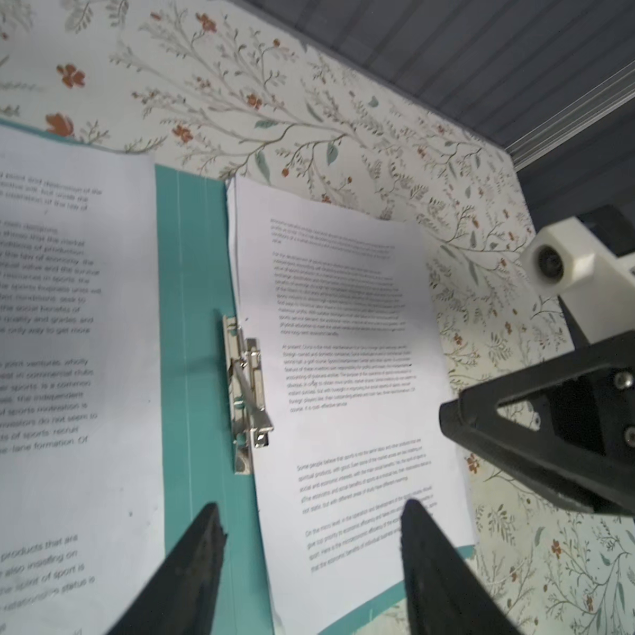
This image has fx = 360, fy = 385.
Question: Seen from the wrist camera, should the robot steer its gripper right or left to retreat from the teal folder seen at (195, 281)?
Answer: right

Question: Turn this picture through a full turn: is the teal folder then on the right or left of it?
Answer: left

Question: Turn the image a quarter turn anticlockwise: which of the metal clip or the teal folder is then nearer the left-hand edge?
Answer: the teal folder

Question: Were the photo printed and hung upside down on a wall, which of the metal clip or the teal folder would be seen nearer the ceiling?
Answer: the metal clip

